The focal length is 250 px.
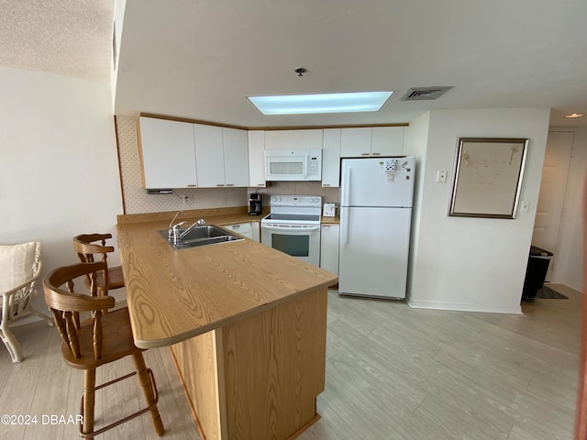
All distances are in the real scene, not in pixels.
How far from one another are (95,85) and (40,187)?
111cm

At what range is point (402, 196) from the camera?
106 inches

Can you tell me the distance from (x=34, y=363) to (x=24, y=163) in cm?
171

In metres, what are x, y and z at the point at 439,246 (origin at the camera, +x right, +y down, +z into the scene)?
(1.57, 0.28, 2.64)

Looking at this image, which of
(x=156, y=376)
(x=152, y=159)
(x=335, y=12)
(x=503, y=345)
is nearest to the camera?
(x=335, y=12)

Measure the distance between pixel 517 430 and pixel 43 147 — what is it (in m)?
4.20

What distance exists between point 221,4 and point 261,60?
0.47m

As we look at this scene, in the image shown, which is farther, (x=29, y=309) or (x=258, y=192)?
(x=258, y=192)

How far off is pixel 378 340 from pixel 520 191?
2.04 m

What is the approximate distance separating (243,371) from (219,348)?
0.21 meters

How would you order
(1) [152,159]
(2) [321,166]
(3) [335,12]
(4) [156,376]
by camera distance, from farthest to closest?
1. (2) [321,166]
2. (1) [152,159]
3. (4) [156,376]
4. (3) [335,12]

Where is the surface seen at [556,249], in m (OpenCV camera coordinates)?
(3.62, 0.41, 3.38)

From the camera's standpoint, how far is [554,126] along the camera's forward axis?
313 cm

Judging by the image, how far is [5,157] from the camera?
7.06 ft

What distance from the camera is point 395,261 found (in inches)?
110

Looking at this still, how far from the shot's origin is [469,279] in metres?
2.65

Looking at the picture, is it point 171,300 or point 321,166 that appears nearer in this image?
point 171,300

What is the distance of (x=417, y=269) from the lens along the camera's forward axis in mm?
2729

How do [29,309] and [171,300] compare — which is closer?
[171,300]

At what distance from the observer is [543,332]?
7.62ft

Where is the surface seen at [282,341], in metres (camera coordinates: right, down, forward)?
(-0.06, 0.63, 1.26)

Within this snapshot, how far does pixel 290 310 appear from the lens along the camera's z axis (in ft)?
4.17

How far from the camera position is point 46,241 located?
2373 millimetres
